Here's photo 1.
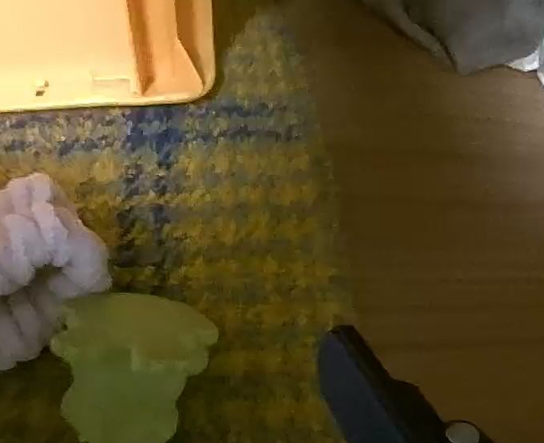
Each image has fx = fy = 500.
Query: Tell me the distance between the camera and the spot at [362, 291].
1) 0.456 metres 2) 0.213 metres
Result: 2)
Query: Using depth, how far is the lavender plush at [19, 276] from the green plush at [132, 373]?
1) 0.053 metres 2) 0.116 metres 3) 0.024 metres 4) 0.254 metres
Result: 1)
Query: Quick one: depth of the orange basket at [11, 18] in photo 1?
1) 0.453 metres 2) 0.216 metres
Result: 2)
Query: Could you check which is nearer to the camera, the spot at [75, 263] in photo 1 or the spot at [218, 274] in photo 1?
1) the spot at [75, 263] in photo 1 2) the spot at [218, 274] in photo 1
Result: 1)
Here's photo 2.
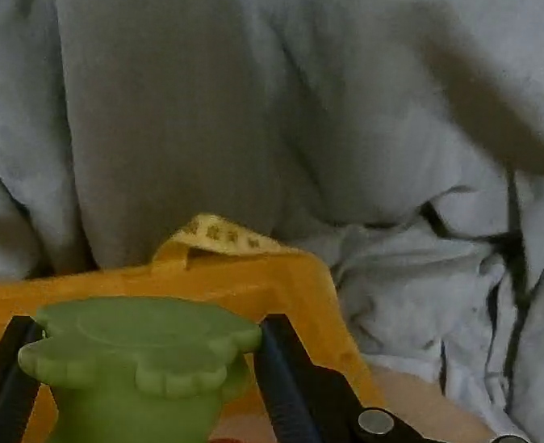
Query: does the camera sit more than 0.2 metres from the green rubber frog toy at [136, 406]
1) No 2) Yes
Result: 1)
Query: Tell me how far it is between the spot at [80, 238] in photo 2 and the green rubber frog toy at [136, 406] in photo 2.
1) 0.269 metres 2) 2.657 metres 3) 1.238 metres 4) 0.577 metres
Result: 1)
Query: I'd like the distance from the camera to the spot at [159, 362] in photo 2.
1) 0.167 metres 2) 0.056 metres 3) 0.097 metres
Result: 3)
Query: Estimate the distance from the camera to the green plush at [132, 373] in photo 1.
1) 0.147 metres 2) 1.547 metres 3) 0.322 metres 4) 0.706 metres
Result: 1)
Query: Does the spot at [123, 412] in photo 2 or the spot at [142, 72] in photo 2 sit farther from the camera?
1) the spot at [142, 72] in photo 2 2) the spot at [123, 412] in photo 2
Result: 1)
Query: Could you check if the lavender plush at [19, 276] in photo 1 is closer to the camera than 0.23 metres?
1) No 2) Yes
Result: 2)
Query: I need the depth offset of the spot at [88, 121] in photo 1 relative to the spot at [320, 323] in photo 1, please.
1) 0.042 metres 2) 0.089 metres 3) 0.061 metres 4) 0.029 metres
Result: 3)
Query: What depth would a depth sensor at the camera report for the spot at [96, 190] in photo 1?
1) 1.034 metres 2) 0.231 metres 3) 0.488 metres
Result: 2)
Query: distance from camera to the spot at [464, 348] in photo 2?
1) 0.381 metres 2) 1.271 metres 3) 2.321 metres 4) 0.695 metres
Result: 1)
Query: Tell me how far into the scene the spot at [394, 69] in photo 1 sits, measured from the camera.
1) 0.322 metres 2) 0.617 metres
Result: 1)
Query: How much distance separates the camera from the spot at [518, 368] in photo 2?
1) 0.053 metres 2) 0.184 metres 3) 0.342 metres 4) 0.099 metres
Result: 3)
